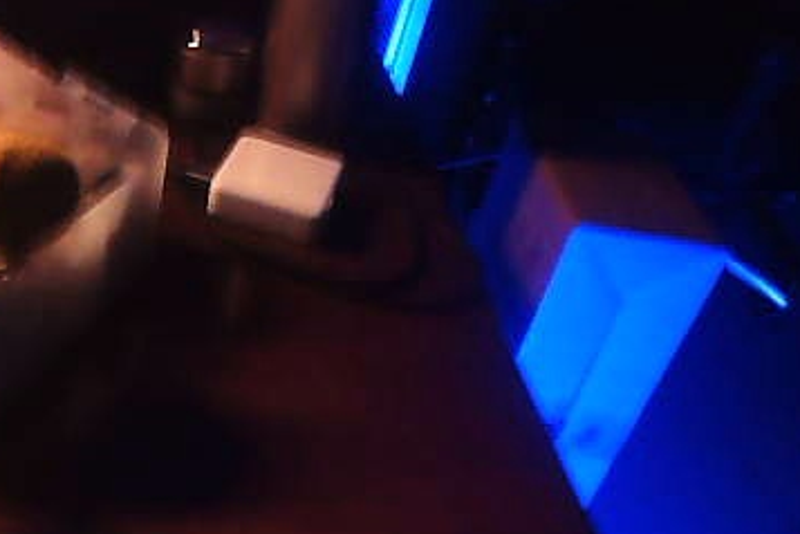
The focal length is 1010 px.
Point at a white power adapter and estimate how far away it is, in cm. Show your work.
Pixel: (274, 182)
Edge pixels: (221, 166), (331, 203)
Size in pixels = √((331 − 221)² + (203 − 166)²) = 116 px
True size ≈ 8.0 cm
Distance = focal length × true size ÷ size in pixels = 1010 × 8.0 ÷ 116 = 69.7 cm
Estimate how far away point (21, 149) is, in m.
0.465
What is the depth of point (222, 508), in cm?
49.4
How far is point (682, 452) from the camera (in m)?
1.843
